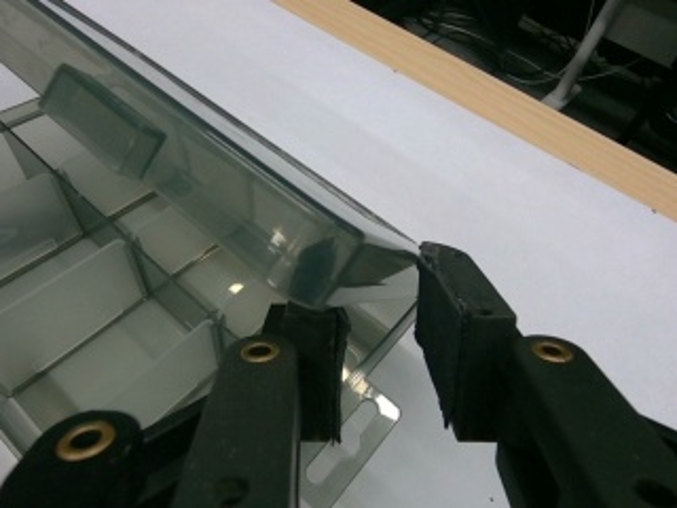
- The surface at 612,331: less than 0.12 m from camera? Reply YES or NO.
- NO
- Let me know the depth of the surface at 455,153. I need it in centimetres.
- 29.6 cm
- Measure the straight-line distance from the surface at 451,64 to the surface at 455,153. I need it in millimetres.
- 154 mm
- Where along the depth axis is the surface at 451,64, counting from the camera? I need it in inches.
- 16.0 in
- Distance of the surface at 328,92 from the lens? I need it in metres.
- 0.320 m
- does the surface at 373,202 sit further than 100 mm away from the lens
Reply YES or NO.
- YES
